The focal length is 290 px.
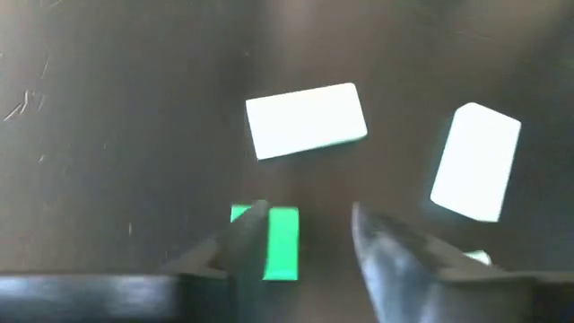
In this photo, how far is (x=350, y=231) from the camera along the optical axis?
6.18 inches

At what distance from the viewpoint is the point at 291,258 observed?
0.413ft

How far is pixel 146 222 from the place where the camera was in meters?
0.148

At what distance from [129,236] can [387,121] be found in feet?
0.507

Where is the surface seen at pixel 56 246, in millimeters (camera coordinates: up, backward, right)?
(-41, -142, -115)

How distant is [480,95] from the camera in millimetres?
181

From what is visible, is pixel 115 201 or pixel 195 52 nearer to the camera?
pixel 115 201

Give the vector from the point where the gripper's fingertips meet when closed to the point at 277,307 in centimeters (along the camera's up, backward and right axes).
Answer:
(-5.3, -3.7, -1.6)

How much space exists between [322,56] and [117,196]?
140mm

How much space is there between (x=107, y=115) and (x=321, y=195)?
125 mm

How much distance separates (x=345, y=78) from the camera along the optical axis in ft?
0.573

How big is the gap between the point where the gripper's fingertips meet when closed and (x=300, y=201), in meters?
0.048

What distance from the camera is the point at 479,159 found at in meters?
0.162

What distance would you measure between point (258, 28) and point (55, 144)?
13.0 centimetres

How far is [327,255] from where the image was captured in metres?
0.153

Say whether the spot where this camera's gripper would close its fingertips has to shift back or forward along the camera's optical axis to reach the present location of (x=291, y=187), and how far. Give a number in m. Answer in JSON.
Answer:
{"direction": "forward", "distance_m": 0.049}

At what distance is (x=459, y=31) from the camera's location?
0.621 feet

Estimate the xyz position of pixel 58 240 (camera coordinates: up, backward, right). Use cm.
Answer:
(-3.8, -14.3, -11.4)

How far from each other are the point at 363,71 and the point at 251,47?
0.228 ft

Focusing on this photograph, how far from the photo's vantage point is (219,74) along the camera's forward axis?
0.168m

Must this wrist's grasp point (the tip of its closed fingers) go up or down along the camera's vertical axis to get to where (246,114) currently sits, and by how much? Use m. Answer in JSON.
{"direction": "up", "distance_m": 0.047}

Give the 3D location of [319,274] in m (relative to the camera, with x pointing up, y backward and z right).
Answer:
(-0.058, -0.151, 0.016)

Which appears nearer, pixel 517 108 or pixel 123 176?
pixel 123 176

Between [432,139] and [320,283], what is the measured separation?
10.6 cm
